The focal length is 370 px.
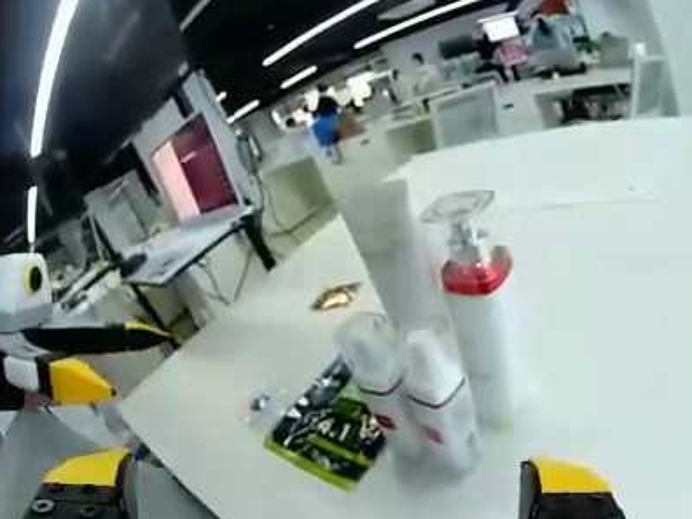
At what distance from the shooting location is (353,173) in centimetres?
301.4

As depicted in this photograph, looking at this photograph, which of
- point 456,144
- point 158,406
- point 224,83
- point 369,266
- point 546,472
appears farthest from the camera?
point 224,83

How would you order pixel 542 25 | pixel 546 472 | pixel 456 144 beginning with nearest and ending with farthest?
pixel 546 472, pixel 456 144, pixel 542 25

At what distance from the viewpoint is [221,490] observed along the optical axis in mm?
272

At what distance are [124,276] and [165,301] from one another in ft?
4.790

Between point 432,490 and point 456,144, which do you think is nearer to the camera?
point 432,490

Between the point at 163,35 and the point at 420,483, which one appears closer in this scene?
the point at 420,483

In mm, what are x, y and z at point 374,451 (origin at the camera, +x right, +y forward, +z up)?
(25, 258, -148)

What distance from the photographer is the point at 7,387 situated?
0.203 m

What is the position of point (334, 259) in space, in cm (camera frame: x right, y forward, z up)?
(-2.0, 67.0, 0.0)

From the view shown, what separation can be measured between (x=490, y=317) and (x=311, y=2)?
4.834m

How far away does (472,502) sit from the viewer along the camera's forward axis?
19.0 cm

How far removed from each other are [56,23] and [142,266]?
2.200m

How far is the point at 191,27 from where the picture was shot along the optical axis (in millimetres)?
3304

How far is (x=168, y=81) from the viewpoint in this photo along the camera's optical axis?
562 millimetres

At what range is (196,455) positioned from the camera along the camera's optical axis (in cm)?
32.7

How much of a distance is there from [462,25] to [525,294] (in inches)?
215.93

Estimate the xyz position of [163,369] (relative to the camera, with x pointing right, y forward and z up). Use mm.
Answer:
(-311, 556, -185)

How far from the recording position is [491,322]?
0.198m

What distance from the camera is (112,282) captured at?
61.71 inches

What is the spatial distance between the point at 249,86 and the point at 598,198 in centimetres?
536.4

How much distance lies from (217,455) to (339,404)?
13.9cm

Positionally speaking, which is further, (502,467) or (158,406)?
(158,406)
